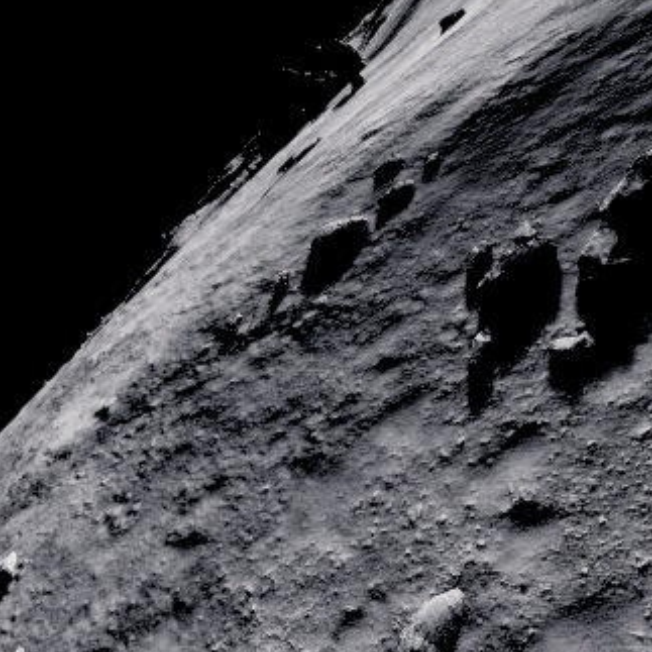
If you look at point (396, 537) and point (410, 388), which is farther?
point (410, 388)

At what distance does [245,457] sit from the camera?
12.1 m

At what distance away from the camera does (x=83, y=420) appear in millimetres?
20783

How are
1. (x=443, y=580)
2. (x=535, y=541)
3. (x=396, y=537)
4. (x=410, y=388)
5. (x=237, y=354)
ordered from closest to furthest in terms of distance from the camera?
1. (x=535, y=541)
2. (x=443, y=580)
3. (x=396, y=537)
4. (x=410, y=388)
5. (x=237, y=354)

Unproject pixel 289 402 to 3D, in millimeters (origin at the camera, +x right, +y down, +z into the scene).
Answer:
(-645, 1284, 12394)

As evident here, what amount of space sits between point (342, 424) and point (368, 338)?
1965 mm

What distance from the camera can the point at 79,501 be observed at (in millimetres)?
15576

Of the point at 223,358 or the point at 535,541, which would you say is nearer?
the point at 535,541

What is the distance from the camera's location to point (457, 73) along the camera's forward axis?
19.7 m

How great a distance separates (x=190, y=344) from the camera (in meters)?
19.0

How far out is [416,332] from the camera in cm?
1114

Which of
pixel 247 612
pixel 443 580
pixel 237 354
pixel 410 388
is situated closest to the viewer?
pixel 443 580

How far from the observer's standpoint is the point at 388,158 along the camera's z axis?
1780 centimetres

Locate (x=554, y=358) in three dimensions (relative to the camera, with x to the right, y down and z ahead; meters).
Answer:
(2.96, 0.36, 8.47)

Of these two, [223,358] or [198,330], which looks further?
[198,330]

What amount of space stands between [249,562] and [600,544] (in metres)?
5.16

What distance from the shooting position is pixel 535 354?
8.77 m

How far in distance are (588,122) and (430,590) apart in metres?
8.85

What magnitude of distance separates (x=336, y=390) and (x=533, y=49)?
11.1 meters

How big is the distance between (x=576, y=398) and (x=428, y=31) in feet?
174

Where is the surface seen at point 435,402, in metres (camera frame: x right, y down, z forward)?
(1.57, 1.01, 9.58)

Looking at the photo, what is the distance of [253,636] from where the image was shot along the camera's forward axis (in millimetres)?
8897

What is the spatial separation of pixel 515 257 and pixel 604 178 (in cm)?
214
